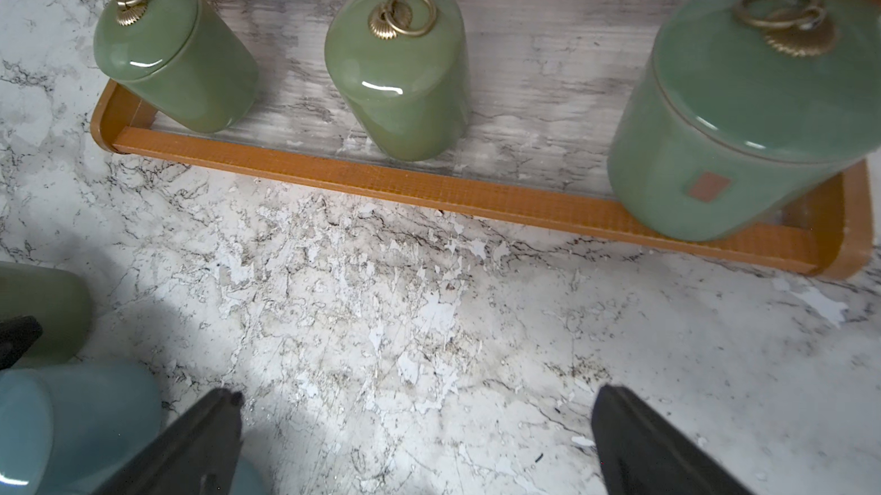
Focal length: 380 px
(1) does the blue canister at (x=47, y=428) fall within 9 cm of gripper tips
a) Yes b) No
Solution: b
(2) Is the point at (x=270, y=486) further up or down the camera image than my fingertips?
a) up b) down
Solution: b
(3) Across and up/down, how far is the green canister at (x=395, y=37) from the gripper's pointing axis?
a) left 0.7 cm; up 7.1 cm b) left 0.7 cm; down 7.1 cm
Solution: a
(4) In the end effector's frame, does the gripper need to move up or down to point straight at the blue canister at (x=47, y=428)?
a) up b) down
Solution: b
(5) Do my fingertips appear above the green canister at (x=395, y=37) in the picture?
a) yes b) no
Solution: b
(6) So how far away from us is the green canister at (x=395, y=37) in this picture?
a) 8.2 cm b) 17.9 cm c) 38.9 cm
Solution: b
